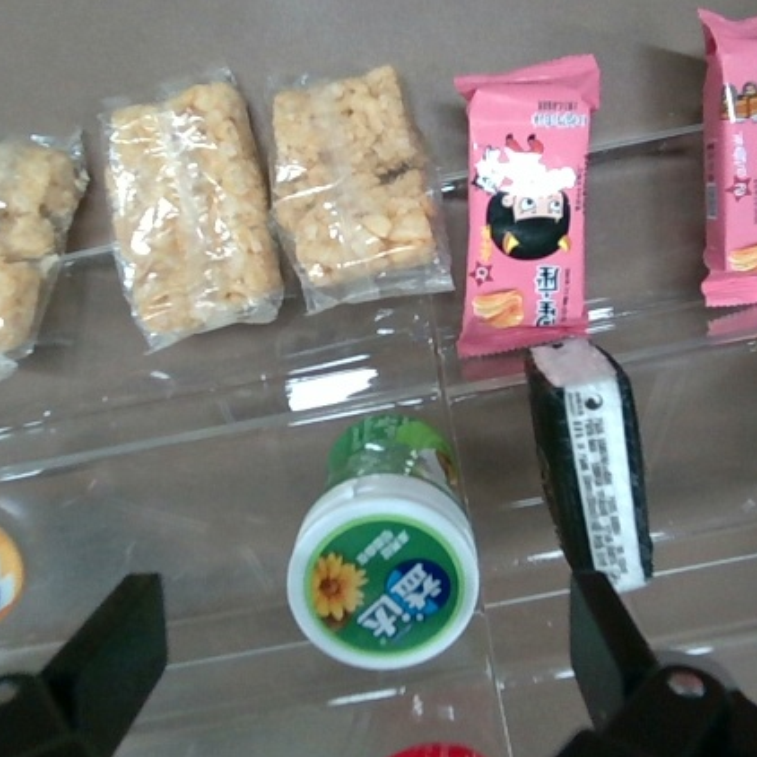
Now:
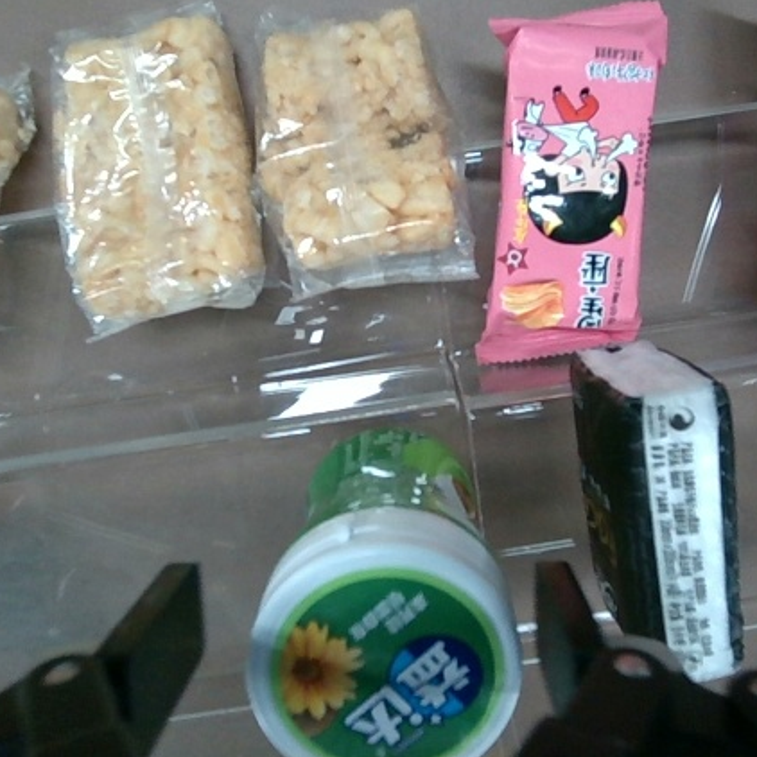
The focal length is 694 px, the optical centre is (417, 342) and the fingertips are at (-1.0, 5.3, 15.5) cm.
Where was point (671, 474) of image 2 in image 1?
[589, 442]
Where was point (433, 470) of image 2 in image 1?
[420, 446]
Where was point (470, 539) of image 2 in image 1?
[442, 494]
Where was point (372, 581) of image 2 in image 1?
[370, 523]
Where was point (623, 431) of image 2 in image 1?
[552, 411]
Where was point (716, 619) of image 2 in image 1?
[629, 546]
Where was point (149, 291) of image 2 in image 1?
[192, 312]
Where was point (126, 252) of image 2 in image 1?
[172, 281]
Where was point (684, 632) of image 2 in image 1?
[605, 556]
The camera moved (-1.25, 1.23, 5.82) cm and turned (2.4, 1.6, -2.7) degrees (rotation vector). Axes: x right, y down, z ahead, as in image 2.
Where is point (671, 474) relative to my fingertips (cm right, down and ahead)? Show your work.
Same point in image 1: (589, 442)
Lens distortion: small
Corrected for the turn = (589, 442) rotated by (-2.4, -1.6, 2.7) degrees = (564, 479)
Shift in x = 564 - 671 = -107 px
Pixels from centre = 564 - 417 = 147 px
Depth = (focal length * move right - pixels from centre * move ahead) / shift = (694 * (-1.25) - 147 * 5.82) / (-107) = (-867.5 - 855.54) / (-107) = -1723.04 / (-107) = 16.1 cm
Right of the camera = (x - centre x) * depth / focal length = (671 - 417) * 16.1 / 694 = 5.9 cm
Down from the camera = (y - centre y) * depth / focal length = (474 - 342) * 16.1 / 694 = 3.1 cm
Offset = (right, down, depth) - fingertips = (5.9, 3.1, 16.1) - (-1.0, 5.3, 15.5) = (6.9, -2.2, 0.6) cm
If I closed now, would that point be between the fingertips? no
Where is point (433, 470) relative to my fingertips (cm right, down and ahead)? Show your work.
Same point in image 1: (420, 446)
Lens distortion: small
Corrected for the turn = (420, 446) rotated by (-2.4, -1.6, 2.7) degrees = (395, 476)
Shift in x = 395 - 433 = -38 px
Pixels from centre = 395 - 417 = -22 px
Depth = (focal length * move right - pixels from centre * move ahead) / shift = (694 * (-1.25) - (-22) * 5.82) / (-38) = (-867.5 - (-128.04)) / (-38) = -739.46 / (-38) = 19.5 cm
Right of the camera = (x - centre x) * depth / focal length = (433 - 417) * 19.5 / 694 = 0.4 cm
Down from the camera = (y - centre y) * depth / focal length = (470 - 342) * 19.5 / 694 = 3.6 cm
Offset = (right, down, depth) - fingertips = (0.4, 3.6, 19.5) - (-1.0, 5.3, 15.5) = (1.4, -1.7, 4.0) cm
If I closed now, would that point be between the fingertips? no
